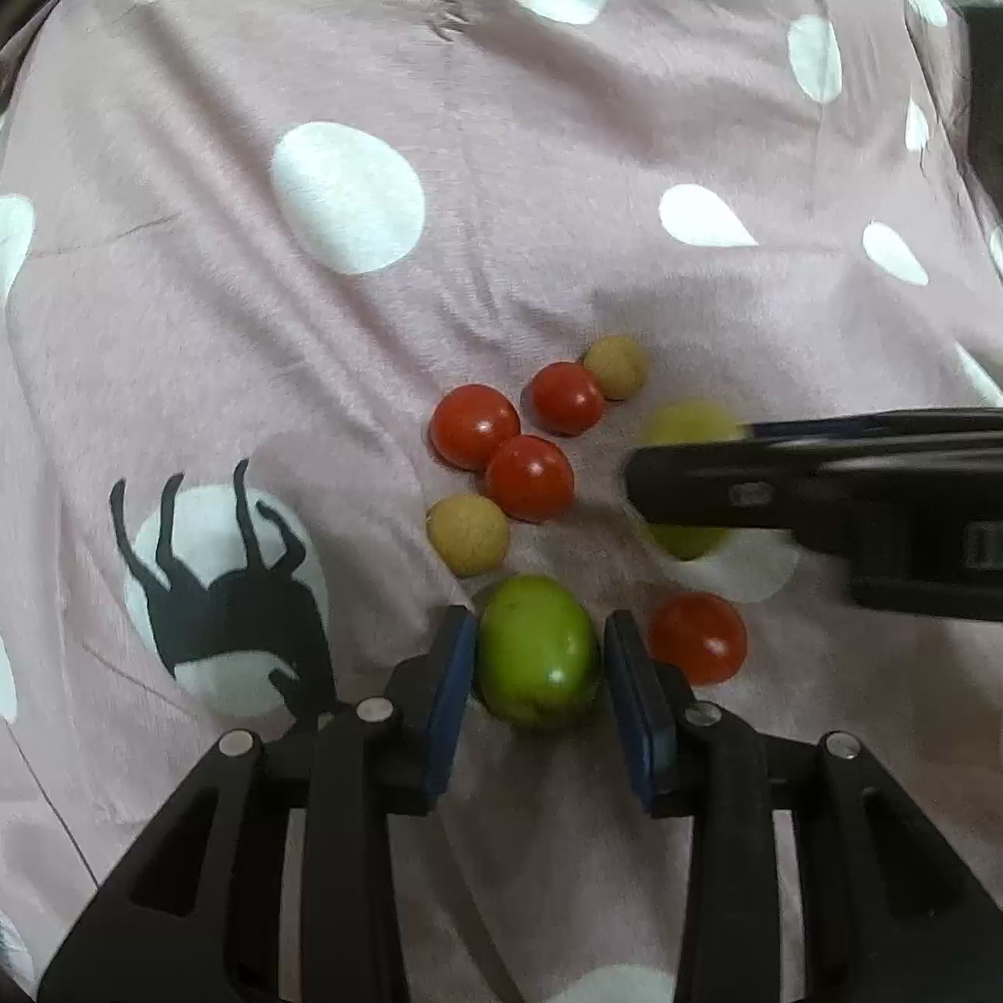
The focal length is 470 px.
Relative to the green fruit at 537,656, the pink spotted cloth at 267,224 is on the left in the image.
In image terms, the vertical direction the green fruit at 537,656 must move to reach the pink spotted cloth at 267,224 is up.
